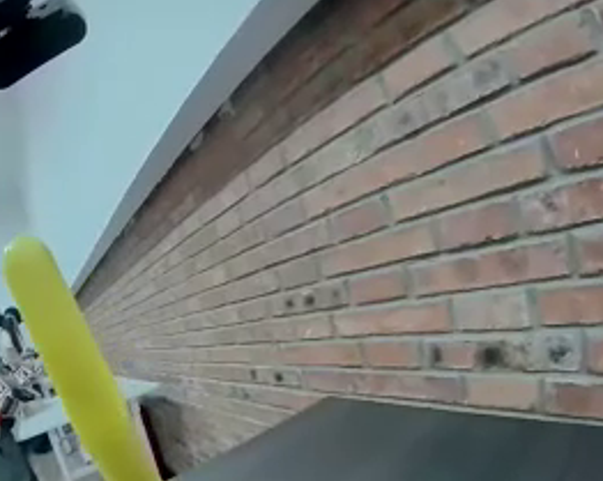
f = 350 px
- Depth reading at pixel column 369, row 159? Give it in mm. Digits only.
= 617
- Depth reading at pixel column 291, row 258? Give it in mm. Digits only.
= 775
- How much depth separates pixel column 81, row 173 from pixel column 123, row 252? Give it in mm. Digits only.
= 227
- i need the depth for pixel column 60, row 228
Give it in mm. Digits only.
= 1905
- Is pixel column 307, row 436 nearer the camera than pixel column 235, row 406 is? Reply YES or NO.
= YES
